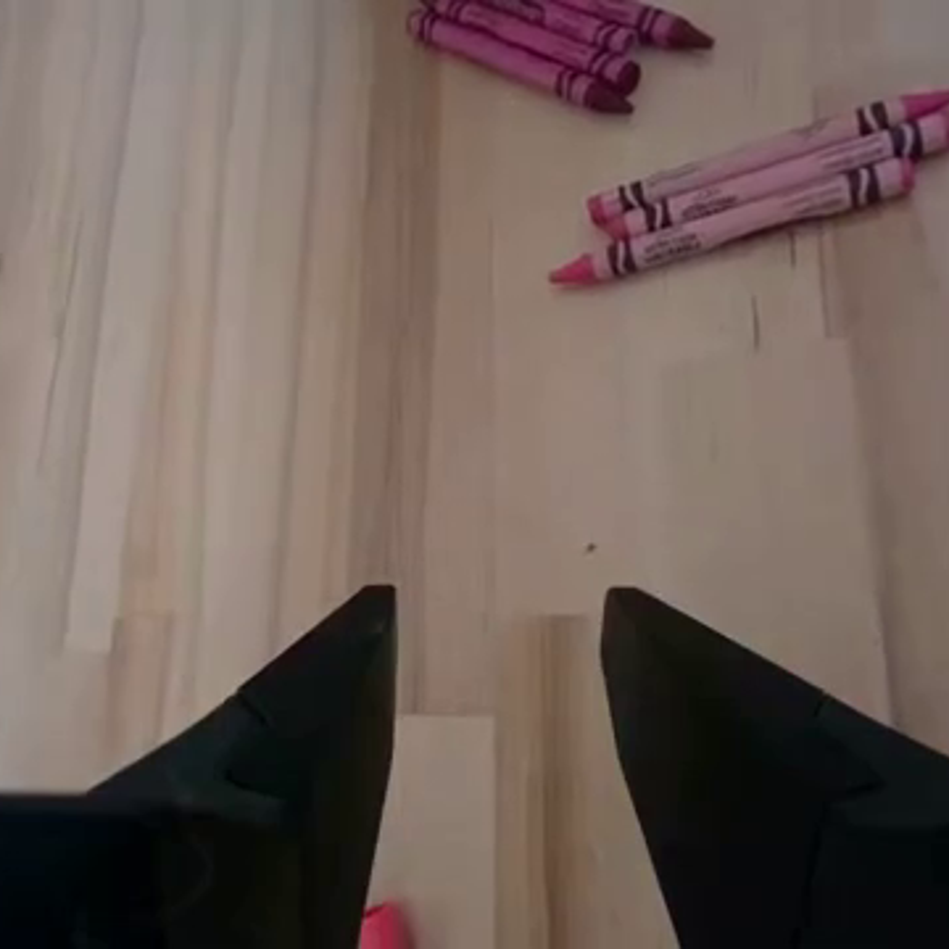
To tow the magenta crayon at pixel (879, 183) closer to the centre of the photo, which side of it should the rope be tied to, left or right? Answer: left
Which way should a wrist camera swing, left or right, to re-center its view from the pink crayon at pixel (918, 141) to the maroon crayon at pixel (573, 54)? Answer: left
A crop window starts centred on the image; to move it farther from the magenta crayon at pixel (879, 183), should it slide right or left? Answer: left
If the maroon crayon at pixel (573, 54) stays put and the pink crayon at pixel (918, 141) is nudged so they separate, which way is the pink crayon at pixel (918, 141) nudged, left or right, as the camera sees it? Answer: right
